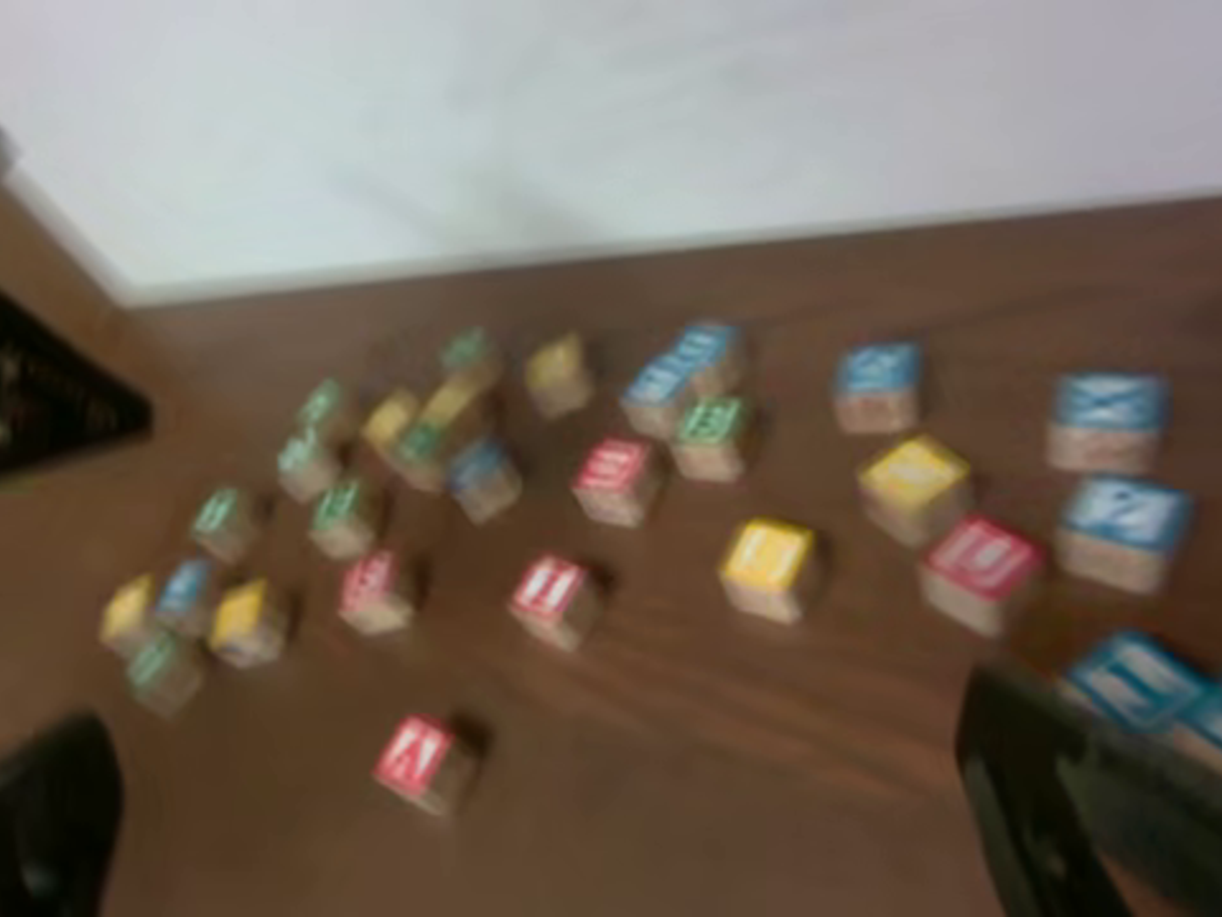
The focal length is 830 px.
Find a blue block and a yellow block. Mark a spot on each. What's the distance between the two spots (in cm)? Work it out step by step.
Blue block: at (1136, 683), depth ~ 27.7 cm
Yellow block: at (767, 556), depth ~ 36.9 cm
Difference across the image ~ 10.3 cm
Depth difference = 36.9 - 27.7 = 9.2 cm
Total distance = sqrt(difference across the image**2 + depth difference**2) = sqrt(10.3**2 + 9.2**2) = 13.8 cm
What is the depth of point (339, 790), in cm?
42.4
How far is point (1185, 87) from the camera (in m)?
0.400
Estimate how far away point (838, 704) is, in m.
0.345
